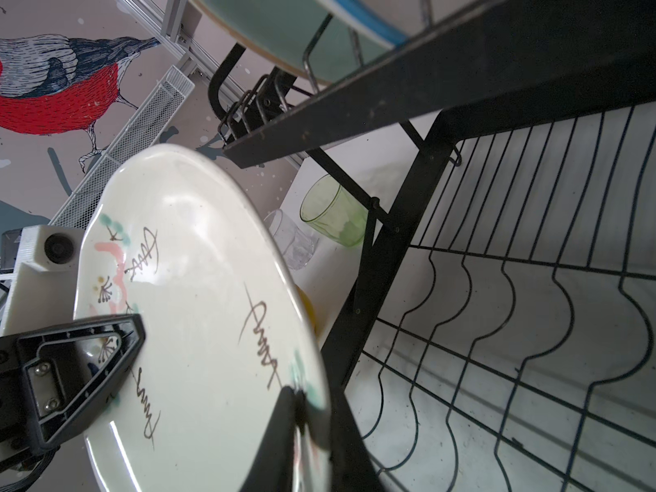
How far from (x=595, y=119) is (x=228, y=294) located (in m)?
0.342

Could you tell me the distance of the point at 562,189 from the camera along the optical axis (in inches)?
9.92

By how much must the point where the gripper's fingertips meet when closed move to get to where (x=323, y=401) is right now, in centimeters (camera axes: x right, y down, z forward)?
(0.5, -0.8, -1.5)

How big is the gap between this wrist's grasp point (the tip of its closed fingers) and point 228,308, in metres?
0.049

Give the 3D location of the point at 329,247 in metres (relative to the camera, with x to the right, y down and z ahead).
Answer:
(0.002, 0.002, 0.493)

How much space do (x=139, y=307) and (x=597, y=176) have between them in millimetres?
352

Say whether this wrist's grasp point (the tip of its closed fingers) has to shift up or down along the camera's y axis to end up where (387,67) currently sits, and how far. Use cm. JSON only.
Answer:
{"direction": "up", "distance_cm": 9.0}

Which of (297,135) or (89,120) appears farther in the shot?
(89,120)

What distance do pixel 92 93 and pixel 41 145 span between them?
0.138m

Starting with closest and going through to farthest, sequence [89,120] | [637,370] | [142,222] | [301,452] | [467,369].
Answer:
1. [301,452]
2. [142,222]
3. [637,370]
4. [467,369]
5. [89,120]

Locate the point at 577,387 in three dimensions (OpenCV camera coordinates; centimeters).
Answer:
(16.3, 8.7, 19.2)

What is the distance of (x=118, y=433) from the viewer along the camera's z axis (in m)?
0.168

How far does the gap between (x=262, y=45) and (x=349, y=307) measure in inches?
9.69

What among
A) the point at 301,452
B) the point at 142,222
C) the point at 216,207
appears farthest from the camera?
the point at 142,222

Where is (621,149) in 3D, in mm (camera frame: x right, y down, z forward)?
(236, -74, 236)

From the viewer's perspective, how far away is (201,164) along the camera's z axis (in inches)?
4.03

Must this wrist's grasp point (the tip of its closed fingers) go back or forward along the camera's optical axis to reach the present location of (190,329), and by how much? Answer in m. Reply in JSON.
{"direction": "forward", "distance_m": 0.038}

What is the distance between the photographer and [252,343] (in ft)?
0.360

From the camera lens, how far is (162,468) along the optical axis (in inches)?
5.66

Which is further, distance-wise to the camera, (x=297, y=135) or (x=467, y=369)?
(x=467, y=369)

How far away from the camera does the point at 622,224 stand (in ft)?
0.692

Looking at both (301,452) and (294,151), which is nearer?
(301,452)

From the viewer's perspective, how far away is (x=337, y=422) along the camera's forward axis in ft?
0.248

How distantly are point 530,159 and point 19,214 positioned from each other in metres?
0.808

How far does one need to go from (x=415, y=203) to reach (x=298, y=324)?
0.928 ft

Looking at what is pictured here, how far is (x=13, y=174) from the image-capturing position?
476 millimetres

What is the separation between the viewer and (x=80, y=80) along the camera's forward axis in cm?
52.8
